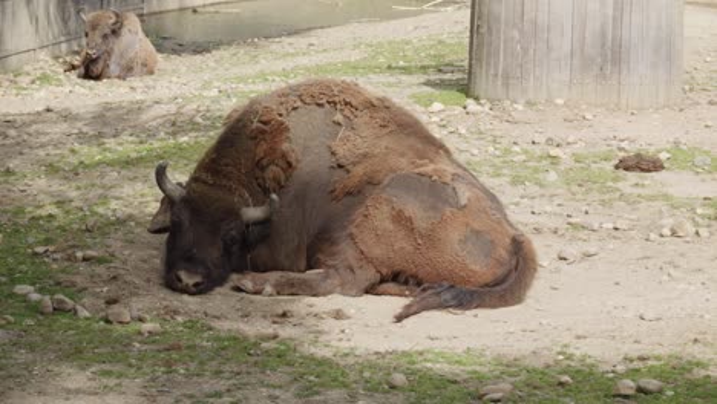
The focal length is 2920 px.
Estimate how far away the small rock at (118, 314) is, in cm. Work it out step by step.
Opposite edges: (105, 315), (131, 314)
True size ≈ 12.3 cm
Apparent size = √((131 - 105)² + (315 - 314)²) = 26 px
Depth = focal length · true size / apparent size = 2920 · 12.3 / 26 = 1381.4 cm
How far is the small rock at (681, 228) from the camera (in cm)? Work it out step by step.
Opposite edges: (671, 228), (695, 228)
True size ≈ 14.9 cm
Apparent size = 695 - 671 = 24 px
Depth = focal length · true size / apparent size = 2920 · 14.9 / 24 = 1812.8 cm
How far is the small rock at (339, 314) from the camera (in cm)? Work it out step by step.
Opposite edges: (327, 314), (349, 314)
True size ≈ 11.1 cm
Apparent size = 349 - 327 = 22 px
Depth = focal length · true size / apparent size = 2920 · 11.1 / 22 = 1473.3 cm
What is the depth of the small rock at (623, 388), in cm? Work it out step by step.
Opposite edges: (613, 388), (637, 388)
True size ≈ 9.5 cm
Apparent size = 637 - 613 = 24 px
Depth = focal length · true size / apparent size = 2920 · 9.5 / 24 = 1155.8 cm
